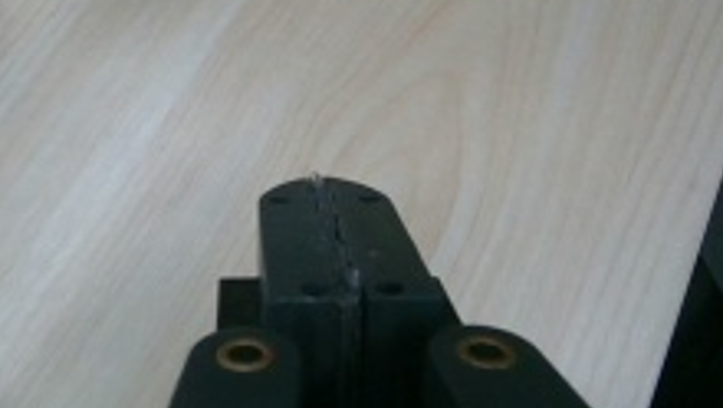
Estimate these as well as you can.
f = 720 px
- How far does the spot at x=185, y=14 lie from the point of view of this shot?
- 6.0 inches
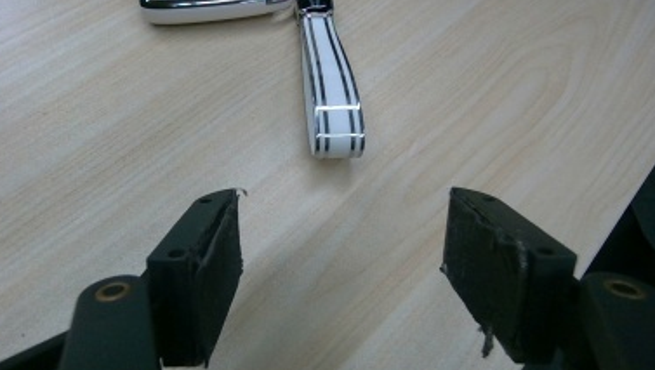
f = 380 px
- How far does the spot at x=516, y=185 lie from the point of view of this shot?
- 6.2 inches
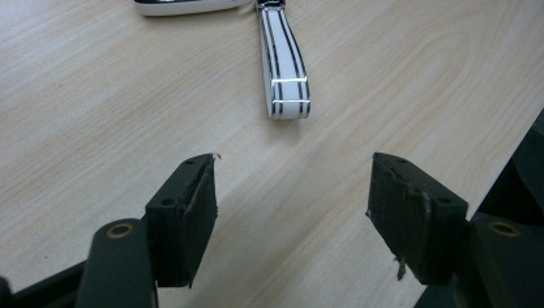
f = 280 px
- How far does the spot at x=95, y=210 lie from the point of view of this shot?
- 4.6 inches
